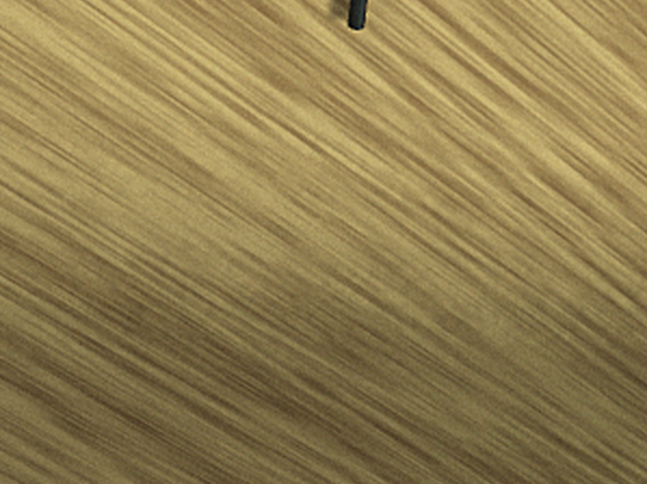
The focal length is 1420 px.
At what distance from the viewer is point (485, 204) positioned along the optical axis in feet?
1.17

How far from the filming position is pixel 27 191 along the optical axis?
1.167 feet

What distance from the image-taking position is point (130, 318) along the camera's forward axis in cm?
38.1

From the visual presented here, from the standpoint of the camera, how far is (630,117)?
0.34 m
